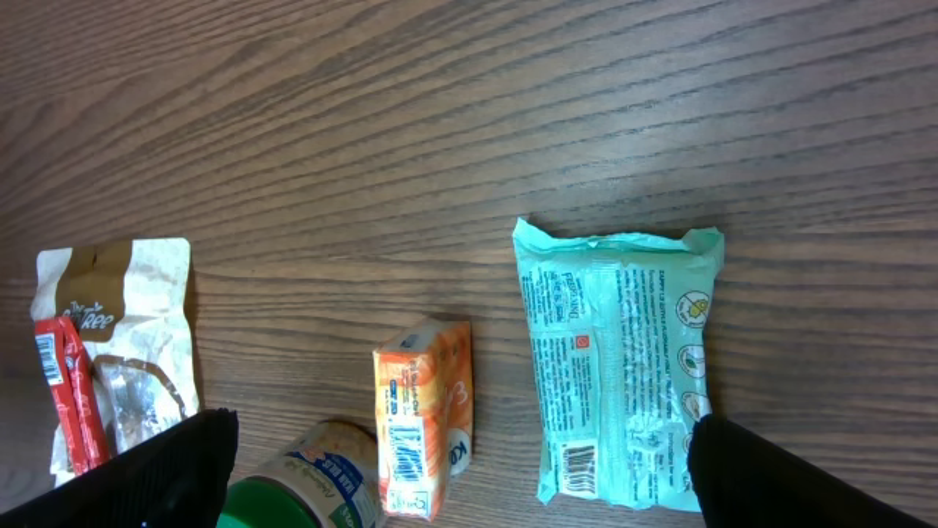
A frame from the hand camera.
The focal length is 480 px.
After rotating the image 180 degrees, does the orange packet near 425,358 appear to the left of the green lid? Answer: yes
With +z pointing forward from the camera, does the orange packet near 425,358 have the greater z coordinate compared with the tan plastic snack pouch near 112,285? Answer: no
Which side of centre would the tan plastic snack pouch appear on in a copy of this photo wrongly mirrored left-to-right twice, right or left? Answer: left
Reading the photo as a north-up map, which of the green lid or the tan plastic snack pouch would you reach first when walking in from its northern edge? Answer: the tan plastic snack pouch
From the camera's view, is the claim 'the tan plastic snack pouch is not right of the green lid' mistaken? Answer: no
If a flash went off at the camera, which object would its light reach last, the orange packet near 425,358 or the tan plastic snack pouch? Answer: the tan plastic snack pouch
